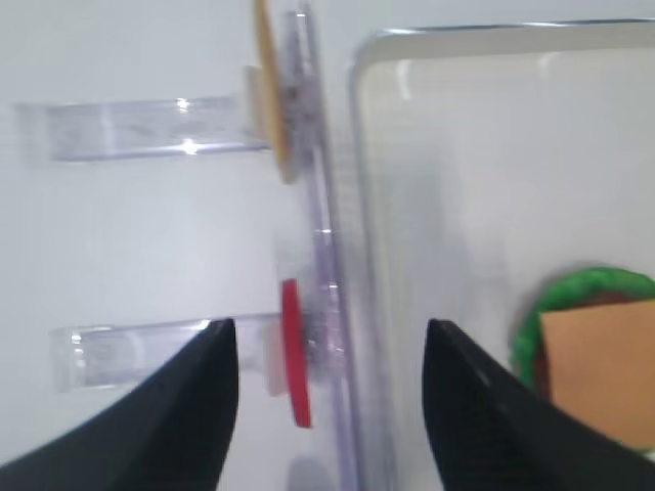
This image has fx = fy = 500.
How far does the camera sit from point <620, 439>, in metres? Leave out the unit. 0.287
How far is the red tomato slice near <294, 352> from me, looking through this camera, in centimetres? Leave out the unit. 24.6
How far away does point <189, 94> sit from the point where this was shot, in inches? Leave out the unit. 12.4
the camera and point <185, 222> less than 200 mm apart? no
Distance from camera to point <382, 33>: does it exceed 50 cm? no
